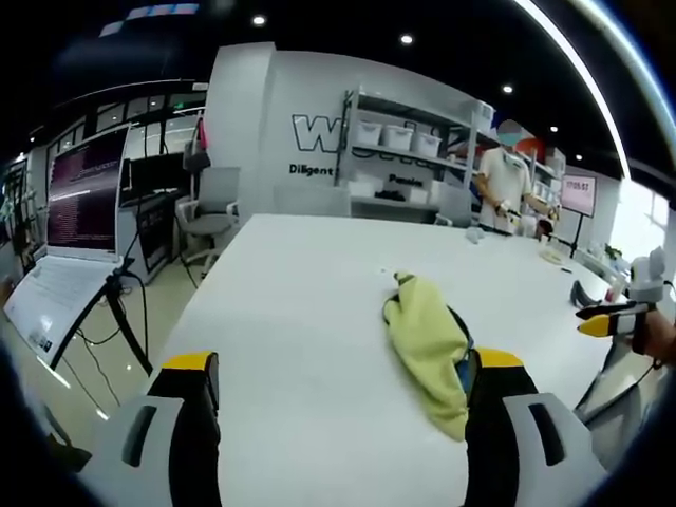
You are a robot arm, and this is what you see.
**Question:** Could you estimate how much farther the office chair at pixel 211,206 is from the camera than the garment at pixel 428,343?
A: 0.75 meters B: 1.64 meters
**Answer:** B: 1.64 meters

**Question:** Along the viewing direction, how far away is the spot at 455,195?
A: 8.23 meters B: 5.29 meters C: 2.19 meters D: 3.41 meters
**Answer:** C: 2.19 meters

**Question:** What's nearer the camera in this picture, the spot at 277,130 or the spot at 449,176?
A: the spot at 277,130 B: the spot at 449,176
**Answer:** A: the spot at 277,130

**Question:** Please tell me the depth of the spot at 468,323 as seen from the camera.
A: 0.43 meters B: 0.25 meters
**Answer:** A: 0.43 meters

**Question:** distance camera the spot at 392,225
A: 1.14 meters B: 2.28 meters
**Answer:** A: 1.14 meters

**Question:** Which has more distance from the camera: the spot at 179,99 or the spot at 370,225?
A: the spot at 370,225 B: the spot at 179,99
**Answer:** B: the spot at 179,99

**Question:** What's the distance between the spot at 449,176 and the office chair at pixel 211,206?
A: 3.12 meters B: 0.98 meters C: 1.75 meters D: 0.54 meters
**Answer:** A: 3.12 meters

